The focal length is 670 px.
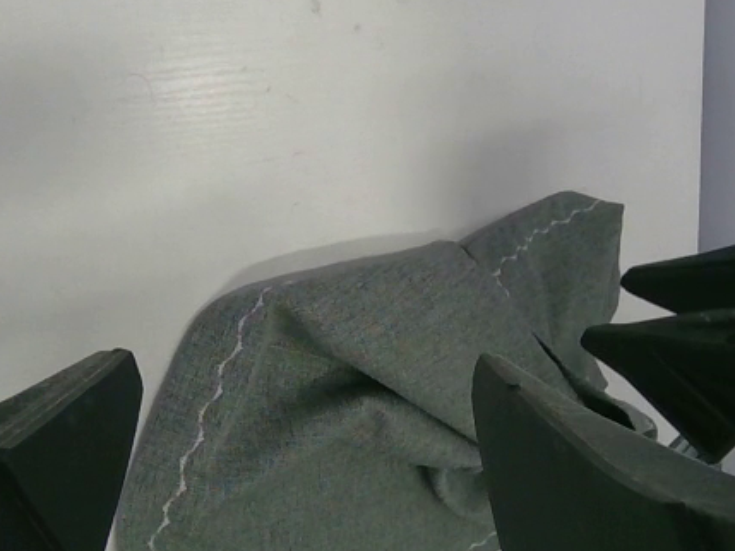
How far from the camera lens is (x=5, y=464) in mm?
85

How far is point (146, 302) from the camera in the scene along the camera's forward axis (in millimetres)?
288

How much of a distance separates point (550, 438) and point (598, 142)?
508 millimetres

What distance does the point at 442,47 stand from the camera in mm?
409

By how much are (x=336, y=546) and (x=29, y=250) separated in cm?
24.8

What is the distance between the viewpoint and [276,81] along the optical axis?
325mm

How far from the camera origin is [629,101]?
59.1 centimetres

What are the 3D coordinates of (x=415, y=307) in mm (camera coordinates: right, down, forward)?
(25, 17, 355)

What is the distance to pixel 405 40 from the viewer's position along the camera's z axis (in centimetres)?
38.5

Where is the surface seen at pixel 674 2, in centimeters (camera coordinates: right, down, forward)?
(27.9, -25.0, 63.1)

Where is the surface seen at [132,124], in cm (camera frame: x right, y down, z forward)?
(-9.8, -6.3, 27.5)

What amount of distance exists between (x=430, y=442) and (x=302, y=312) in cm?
12.5

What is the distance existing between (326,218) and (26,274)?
156 millimetres

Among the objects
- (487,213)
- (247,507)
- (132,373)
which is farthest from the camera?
(487,213)

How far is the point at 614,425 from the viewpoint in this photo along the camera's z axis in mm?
103

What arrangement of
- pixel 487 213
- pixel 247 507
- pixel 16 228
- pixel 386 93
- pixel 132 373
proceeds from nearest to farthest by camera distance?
pixel 132 373 < pixel 16 228 < pixel 247 507 < pixel 386 93 < pixel 487 213

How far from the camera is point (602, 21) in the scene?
21.30 inches

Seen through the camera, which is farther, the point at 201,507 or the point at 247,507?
the point at 247,507

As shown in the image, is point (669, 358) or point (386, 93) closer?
point (669, 358)

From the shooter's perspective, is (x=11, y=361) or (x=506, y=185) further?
(x=506, y=185)

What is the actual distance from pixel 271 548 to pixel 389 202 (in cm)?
20.3

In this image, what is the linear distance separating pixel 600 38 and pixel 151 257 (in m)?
0.417

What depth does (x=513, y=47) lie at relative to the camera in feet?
1.509
